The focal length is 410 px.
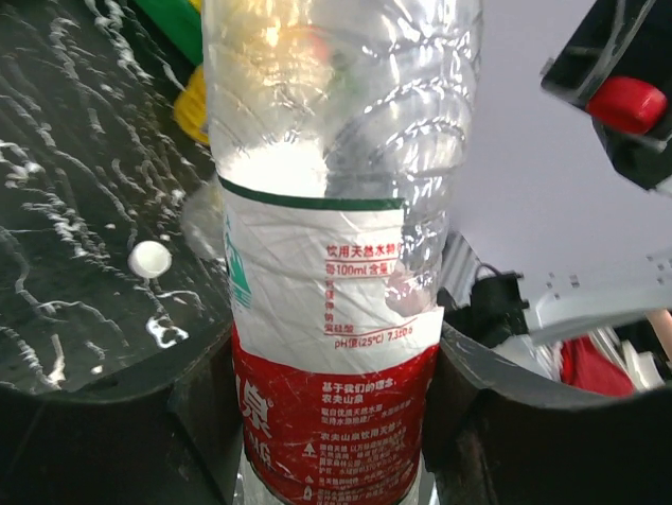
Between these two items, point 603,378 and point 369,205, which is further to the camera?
point 603,378

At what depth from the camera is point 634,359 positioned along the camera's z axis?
133.6 centimetres

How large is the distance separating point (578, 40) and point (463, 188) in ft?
2.006

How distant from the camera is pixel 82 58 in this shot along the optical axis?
1.376ft

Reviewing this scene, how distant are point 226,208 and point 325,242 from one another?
2.3 cm

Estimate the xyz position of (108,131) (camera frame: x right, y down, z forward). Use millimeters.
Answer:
(-223, -119, 404)

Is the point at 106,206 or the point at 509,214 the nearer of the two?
the point at 106,206

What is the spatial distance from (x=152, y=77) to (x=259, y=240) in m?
0.484

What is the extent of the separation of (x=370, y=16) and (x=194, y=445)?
0.277ft

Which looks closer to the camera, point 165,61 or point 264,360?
point 264,360

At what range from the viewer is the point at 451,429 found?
3.53 inches

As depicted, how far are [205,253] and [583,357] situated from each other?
3.061ft

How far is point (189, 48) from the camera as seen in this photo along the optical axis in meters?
0.514

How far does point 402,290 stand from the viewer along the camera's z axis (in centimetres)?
8.3

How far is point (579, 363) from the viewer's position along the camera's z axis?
0.940m

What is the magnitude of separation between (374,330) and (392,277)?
0.011 metres

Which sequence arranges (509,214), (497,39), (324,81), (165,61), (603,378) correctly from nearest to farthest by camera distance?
(324,81)
(165,61)
(497,39)
(509,214)
(603,378)

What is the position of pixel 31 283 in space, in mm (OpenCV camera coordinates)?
(-226, 23, 303)

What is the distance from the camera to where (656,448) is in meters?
0.037

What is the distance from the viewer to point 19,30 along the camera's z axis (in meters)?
0.386

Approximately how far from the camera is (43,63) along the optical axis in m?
0.388

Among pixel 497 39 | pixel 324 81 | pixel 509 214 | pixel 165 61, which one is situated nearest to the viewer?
pixel 324 81

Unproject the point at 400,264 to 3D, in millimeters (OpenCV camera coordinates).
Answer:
(12, 2, 80)
